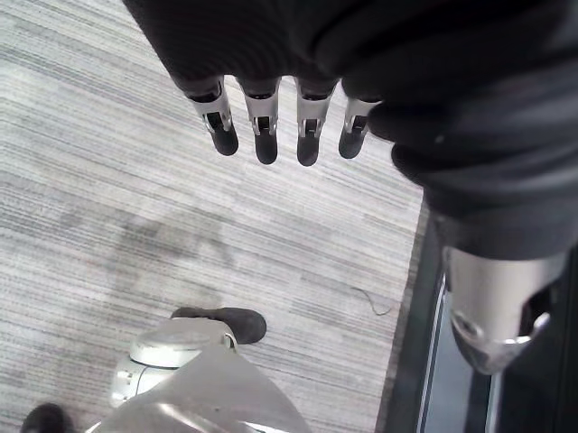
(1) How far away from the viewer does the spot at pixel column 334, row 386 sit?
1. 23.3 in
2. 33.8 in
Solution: 1
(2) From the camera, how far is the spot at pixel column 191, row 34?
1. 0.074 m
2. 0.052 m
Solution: 1
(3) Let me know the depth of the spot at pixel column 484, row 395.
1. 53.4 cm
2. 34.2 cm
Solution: 1
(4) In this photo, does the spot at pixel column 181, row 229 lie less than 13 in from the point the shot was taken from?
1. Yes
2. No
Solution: 2
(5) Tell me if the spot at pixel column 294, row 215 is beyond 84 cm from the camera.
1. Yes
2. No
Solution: 2
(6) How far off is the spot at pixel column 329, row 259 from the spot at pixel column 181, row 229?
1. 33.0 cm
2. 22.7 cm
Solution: 1
